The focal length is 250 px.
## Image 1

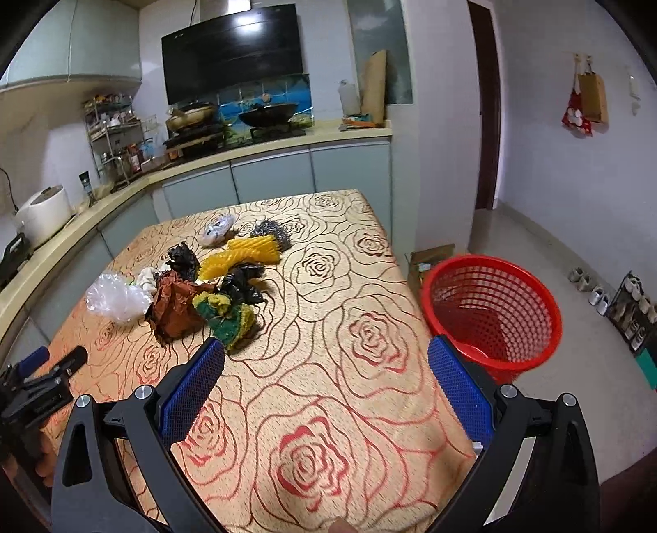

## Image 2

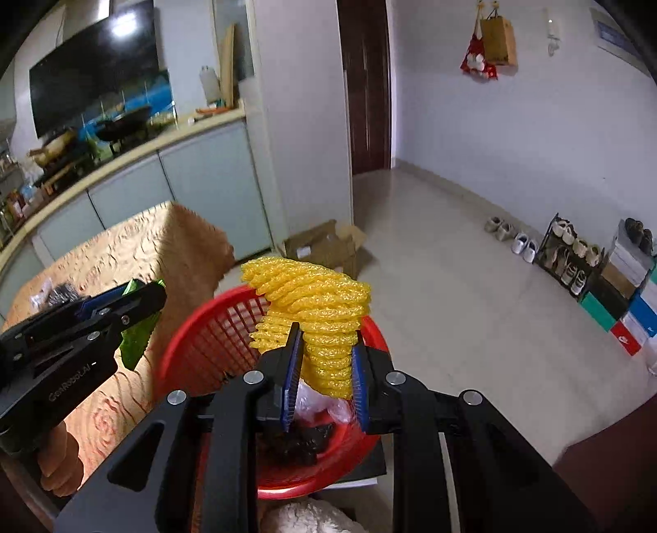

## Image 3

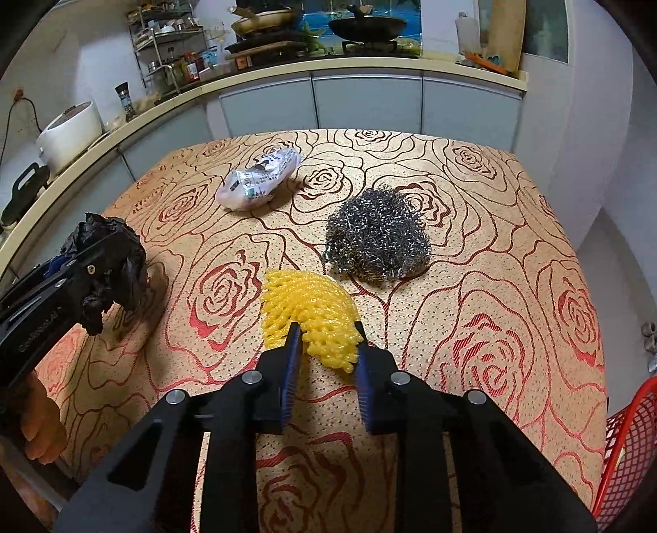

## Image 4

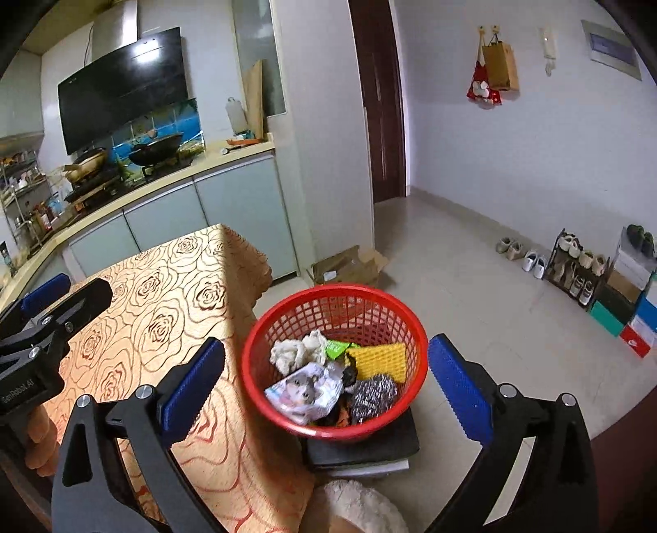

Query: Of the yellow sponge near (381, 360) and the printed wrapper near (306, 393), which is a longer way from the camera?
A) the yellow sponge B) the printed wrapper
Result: A) the yellow sponge
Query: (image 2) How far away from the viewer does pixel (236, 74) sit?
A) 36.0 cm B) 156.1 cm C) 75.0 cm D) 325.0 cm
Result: C) 75.0 cm
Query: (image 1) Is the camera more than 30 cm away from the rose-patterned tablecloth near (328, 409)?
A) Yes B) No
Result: B) No
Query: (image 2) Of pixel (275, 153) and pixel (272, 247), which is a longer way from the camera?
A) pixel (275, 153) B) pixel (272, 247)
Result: B) pixel (272, 247)
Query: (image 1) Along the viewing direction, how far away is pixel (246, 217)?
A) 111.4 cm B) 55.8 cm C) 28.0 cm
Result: B) 55.8 cm
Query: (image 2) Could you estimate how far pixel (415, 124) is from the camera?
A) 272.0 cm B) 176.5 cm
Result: B) 176.5 cm
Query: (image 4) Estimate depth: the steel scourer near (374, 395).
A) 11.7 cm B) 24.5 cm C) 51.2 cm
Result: B) 24.5 cm
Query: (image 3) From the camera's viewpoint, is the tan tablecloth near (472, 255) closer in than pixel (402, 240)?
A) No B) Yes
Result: A) No
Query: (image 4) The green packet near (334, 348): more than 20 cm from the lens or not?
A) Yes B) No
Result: A) Yes
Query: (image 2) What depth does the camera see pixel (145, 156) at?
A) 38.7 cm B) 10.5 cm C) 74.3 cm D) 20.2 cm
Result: C) 74.3 cm
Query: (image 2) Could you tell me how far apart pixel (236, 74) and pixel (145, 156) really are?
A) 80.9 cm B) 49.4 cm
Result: B) 49.4 cm
